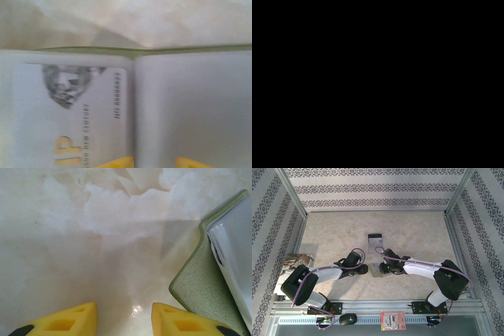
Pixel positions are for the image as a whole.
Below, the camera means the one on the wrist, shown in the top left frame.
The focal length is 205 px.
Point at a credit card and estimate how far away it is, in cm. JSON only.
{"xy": [65, 114], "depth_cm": 10.5}
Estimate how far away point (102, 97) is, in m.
0.11
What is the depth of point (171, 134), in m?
0.11
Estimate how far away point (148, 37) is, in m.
0.13
